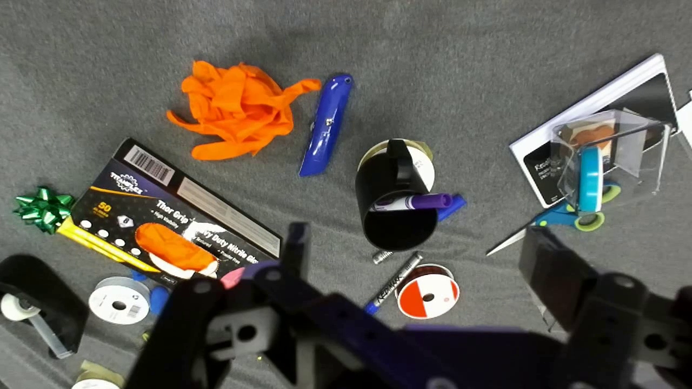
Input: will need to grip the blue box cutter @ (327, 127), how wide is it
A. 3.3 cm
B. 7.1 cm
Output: A
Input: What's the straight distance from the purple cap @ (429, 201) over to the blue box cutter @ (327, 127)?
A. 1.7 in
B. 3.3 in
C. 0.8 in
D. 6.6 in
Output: D
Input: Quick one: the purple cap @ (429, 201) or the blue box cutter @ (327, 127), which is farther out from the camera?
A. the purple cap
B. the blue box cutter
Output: B
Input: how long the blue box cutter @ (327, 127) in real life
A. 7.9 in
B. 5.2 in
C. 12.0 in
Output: B
